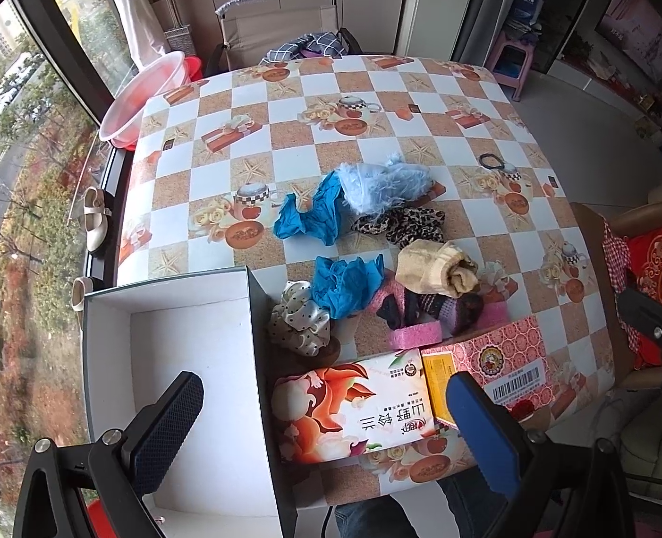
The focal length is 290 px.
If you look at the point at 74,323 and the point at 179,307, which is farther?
the point at 74,323

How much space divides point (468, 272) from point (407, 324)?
0.302 feet

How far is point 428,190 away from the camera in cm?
40.2

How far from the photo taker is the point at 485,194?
40.6cm

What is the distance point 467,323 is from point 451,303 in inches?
1.17

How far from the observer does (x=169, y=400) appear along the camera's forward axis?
0.080m

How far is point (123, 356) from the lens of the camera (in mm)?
291

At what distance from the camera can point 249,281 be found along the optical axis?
25.3cm

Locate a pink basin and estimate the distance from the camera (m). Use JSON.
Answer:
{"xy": [142, 97], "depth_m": 0.813}

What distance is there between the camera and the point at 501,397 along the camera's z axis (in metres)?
0.170

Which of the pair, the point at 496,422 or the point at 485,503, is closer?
the point at 496,422

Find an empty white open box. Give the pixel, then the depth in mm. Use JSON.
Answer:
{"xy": [190, 362], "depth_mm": 313}

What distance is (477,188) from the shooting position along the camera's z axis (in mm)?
409

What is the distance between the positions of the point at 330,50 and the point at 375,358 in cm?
88.2

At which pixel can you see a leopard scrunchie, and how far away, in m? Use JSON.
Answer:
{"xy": [402, 225], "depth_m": 0.359}

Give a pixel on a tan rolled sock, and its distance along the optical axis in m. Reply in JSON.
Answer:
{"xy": [435, 269], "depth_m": 0.264}

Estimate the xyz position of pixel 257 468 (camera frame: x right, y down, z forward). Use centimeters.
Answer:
(-8.5, 23.1, 27.3)

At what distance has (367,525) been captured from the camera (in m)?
0.351

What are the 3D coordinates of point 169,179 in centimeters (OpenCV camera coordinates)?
(-25.7, -14.9, 40.1)

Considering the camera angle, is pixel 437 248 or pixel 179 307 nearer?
pixel 437 248

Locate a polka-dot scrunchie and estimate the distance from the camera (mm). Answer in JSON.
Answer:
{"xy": [301, 321], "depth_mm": 284}

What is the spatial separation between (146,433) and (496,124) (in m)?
0.656
